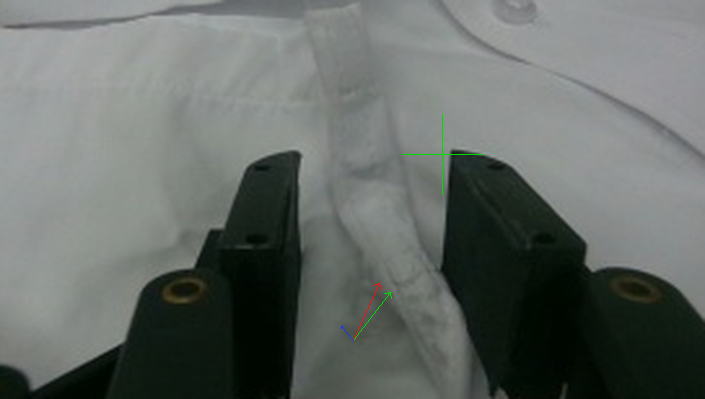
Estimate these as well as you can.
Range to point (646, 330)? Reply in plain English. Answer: Point (646, 330) sits about 6.3 centimeters away.
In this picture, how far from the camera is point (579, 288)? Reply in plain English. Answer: The depth is 7.3 centimeters.
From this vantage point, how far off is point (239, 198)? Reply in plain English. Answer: About 8.4 centimeters from the camera.
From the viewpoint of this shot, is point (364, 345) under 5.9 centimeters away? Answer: nope
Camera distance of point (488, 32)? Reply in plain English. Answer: Roughly 11.9 centimeters from the viewpoint.
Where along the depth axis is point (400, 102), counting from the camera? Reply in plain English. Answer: It's about 11.2 centimeters away.
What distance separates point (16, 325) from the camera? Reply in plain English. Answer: It's about 9.7 centimeters away.
